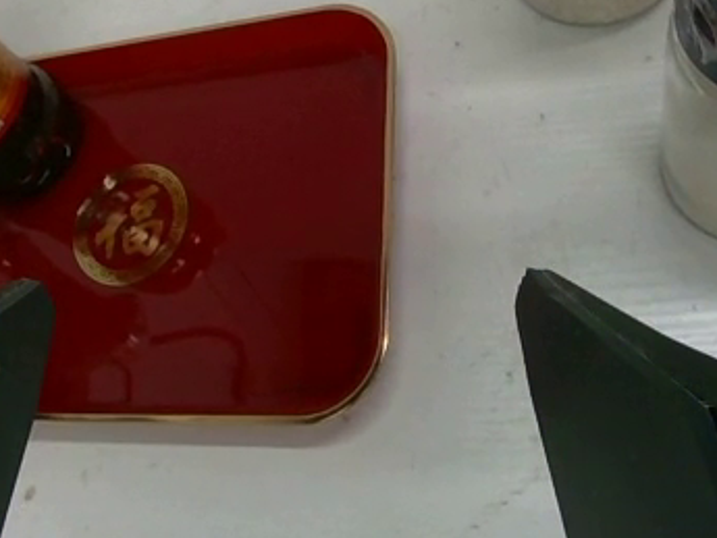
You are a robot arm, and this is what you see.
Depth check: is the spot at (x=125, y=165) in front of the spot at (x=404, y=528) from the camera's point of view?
No.
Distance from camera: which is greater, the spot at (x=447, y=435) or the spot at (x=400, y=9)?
The spot at (x=400, y=9).
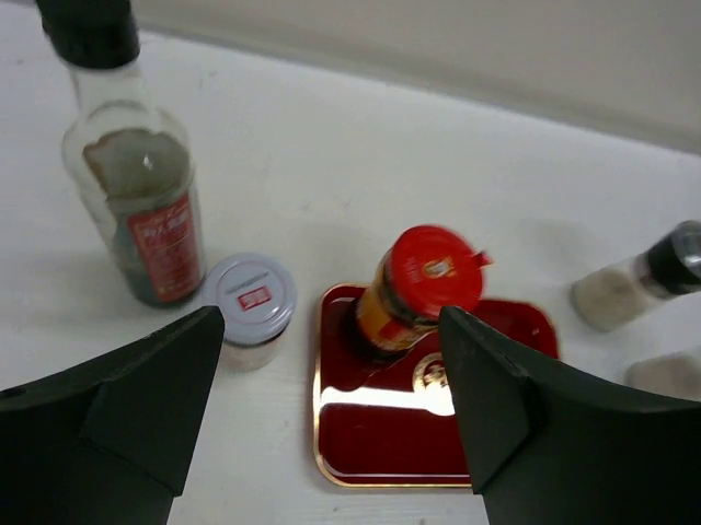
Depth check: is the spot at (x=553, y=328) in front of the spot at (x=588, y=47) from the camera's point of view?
Yes.
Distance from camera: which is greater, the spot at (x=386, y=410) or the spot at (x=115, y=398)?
The spot at (x=386, y=410).
